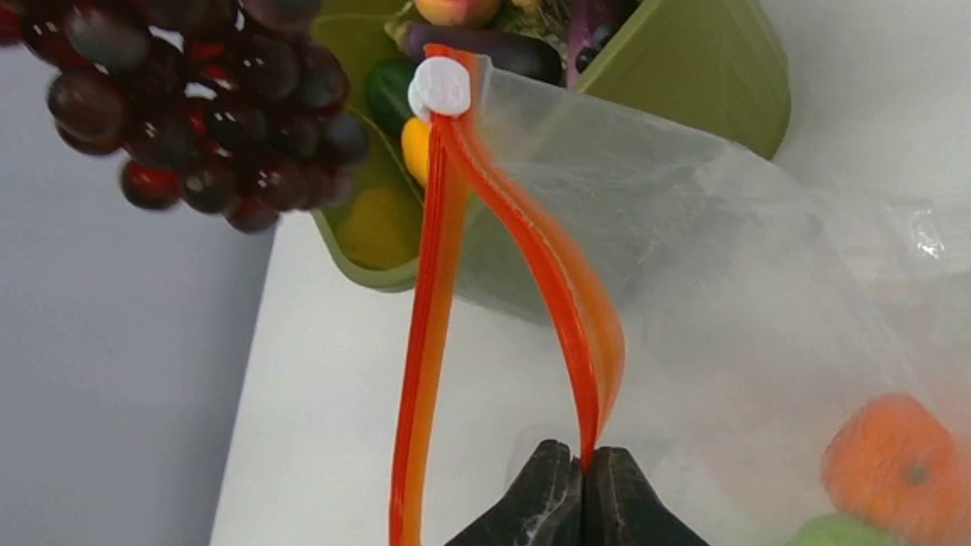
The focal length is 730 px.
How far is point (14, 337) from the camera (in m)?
0.647
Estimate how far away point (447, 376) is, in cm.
58.0
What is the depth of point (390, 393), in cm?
61.6
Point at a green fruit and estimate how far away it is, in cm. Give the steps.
Location: (385, 83)
Edges: (385, 133), (392, 59)
Span in pixels = sqrt((392 - 385)**2 + (133 - 59)**2) = 74 px
Actual span ~ 6.0 cm
Depth = focal length * actual span / span in pixels = 730 * 6.0 / 74 = 59.2 cm
